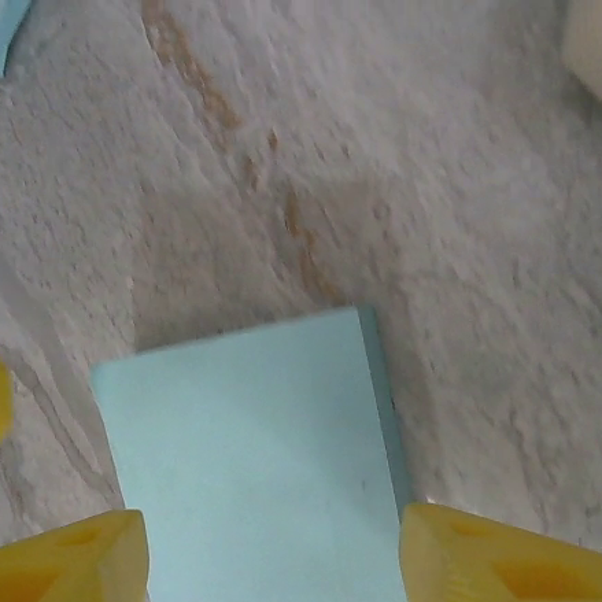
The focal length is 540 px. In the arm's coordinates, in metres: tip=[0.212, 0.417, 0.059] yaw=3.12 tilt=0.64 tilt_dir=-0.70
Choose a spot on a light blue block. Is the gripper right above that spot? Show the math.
Light blue block: at (255, 442)
Where the gripper would land: (343, 478)
Offset right in the image ≈ -0.021 m
Offset up in the image ≈ 0.007 m
Image right, in the arm's axes = (cos(yaw), sin(yaw)) = (cos(3.12), sin(3.12)) = (-1.000, 0.022)
Image up, in the arm's axes = (-sin(yaw), cos(yaw)) = (-0.022, -1.000)
Move = offset right × image right + offset up × image up = -0.021 × (-1.000, 0.022) + 0.007 × (-0.022, -1.000) = (0.021, -0.007) m
Goal = tip + move = (0.212, 0.417) + (0.021, -0.007) = (0.233, 0.410) m
Length of the move = √(0.021² + (-0.007)²) = 0.022 m
Lined up (within 0.02 m)? 0.022 ≥ 0.02, so no
